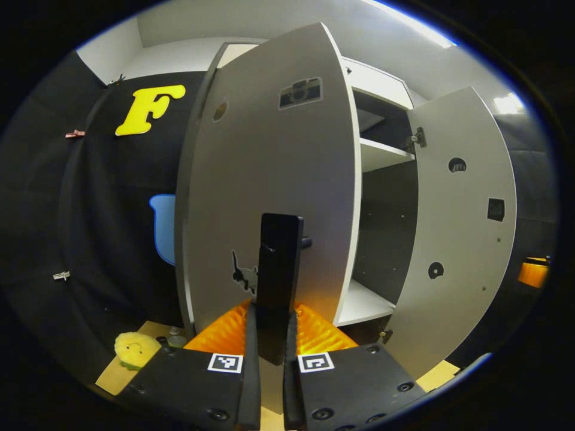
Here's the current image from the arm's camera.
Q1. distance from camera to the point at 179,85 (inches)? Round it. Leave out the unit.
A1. 20

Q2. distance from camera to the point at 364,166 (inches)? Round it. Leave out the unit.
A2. 19

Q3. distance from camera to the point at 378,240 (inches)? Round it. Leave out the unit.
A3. 19

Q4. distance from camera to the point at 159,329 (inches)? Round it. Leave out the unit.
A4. 18

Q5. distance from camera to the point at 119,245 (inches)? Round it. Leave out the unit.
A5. 18

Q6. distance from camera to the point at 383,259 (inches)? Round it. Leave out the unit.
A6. 18

